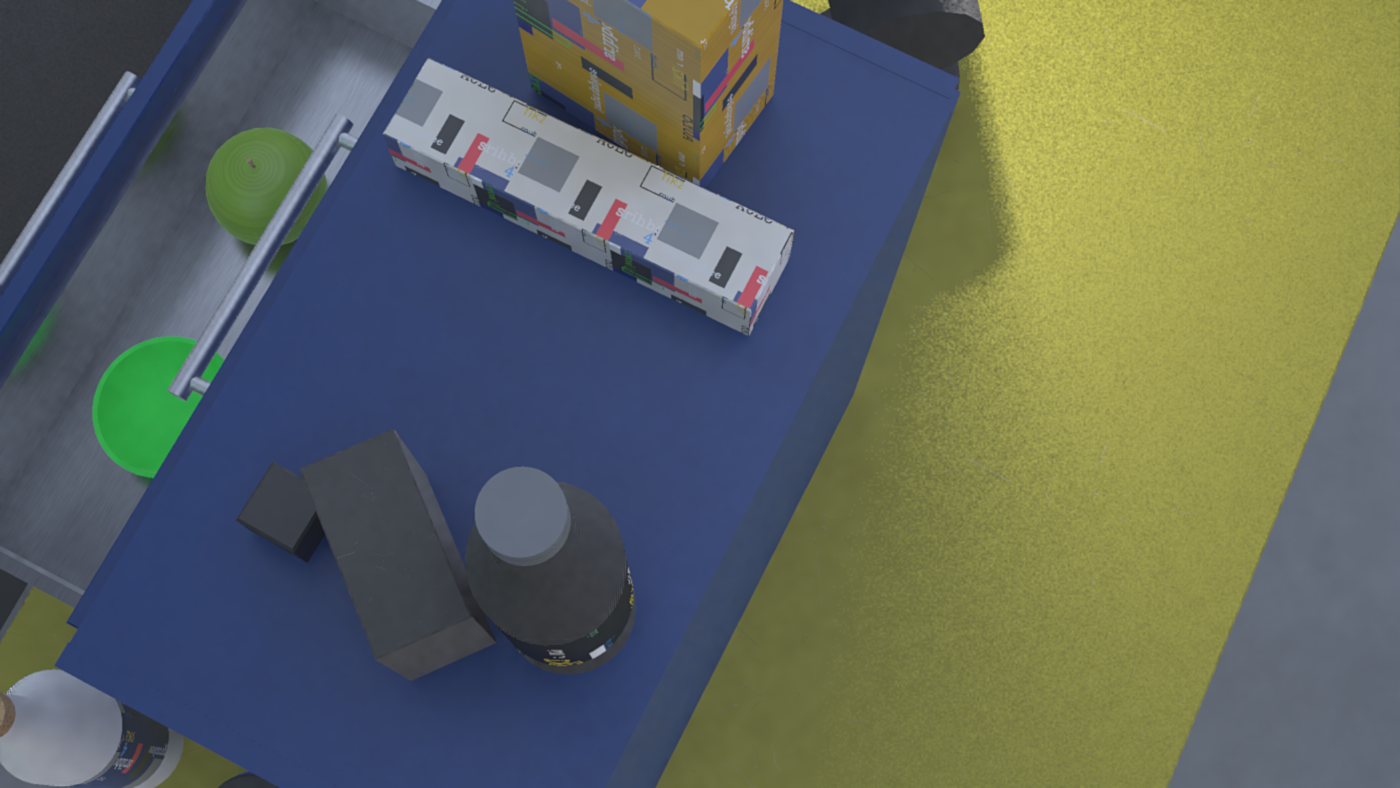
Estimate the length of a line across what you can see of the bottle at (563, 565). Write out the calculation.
Physical size: about 5.8 cm
Edge pixels: (470, 587), (624, 552)
Size in the image = sqrt((624 - 470)^2 + (587 - 552)^2) = 158 px
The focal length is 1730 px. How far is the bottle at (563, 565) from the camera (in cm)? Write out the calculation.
Depth = focal length * physical size / size in the image = 1730 * 5.8 / 158 = 63.5 cm
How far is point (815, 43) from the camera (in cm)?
85.6
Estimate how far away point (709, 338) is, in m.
0.817
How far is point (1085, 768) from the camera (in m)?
1.339
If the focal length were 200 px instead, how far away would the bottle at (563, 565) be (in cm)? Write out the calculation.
Depth = focal length * physical size / size in the image = 200 * 5.8 / 158 = 7.3 cm
